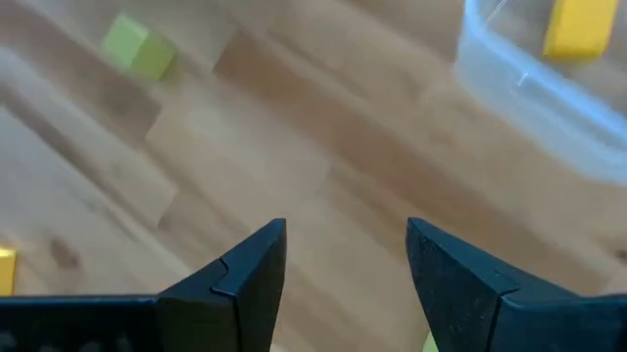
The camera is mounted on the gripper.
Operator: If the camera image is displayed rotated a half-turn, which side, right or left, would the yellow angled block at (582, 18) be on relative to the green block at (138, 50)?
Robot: left
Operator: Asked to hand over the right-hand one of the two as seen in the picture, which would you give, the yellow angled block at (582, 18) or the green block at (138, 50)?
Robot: the yellow angled block
